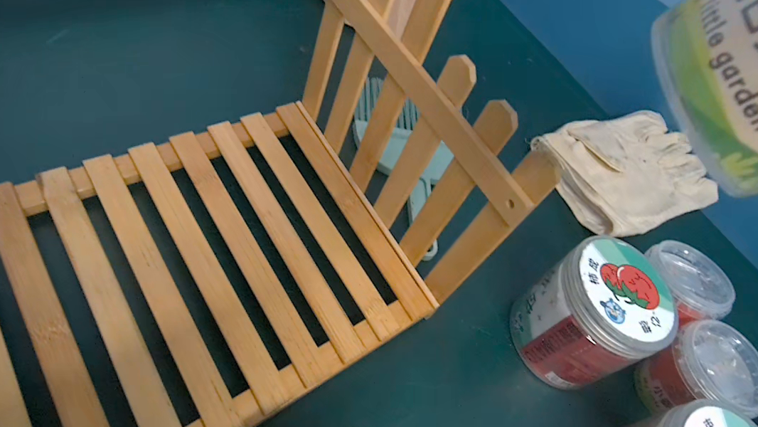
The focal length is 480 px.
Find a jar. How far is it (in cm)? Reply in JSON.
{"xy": [592, 318], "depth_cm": 31.4}
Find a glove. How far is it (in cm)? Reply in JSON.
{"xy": [635, 178], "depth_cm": 52.3}
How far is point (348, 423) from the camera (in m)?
0.312
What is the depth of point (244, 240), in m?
0.335
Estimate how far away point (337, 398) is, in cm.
31.8
